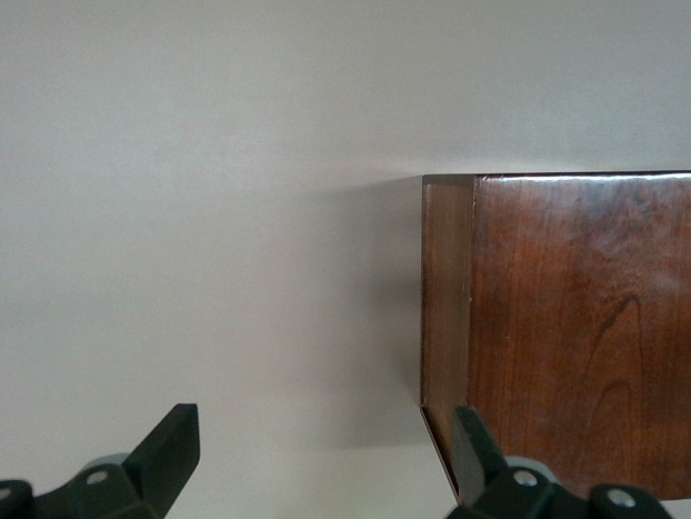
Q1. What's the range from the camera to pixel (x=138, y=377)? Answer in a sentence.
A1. Looking through the camera, pixel (x=138, y=377) is about 62 centimeters away.

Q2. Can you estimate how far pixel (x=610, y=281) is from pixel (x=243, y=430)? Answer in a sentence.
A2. Measured point to point, pixel (x=243, y=430) and pixel (x=610, y=281) are 52 centimeters apart.

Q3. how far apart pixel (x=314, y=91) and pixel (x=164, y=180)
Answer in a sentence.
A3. Measured in 3D, the distance from pixel (x=314, y=91) to pixel (x=164, y=180) is 23 centimeters.

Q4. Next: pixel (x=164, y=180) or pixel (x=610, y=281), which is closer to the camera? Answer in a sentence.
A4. For pixel (x=164, y=180) versus pixel (x=610, y=281), closer to the camera is pixel (x=610, y=281).

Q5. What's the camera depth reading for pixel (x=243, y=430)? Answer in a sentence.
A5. The depth of pixel (x=243, y=430) is 64 centimeters.

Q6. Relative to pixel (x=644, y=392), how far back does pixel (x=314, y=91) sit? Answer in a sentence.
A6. The distance from the camera to pixel (x=314, y=91) exceeds that to pixel (x=644, y=392) by 13 centimeters.

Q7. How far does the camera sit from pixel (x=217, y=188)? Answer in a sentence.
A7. From the lens, pixel (x=217, y=188) is about 57 centimeters away.

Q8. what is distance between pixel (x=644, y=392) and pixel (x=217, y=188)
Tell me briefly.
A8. Straight-line distance, pixel (x=644, y=392) to pixel (x=217, y=188): 54 centimeters.

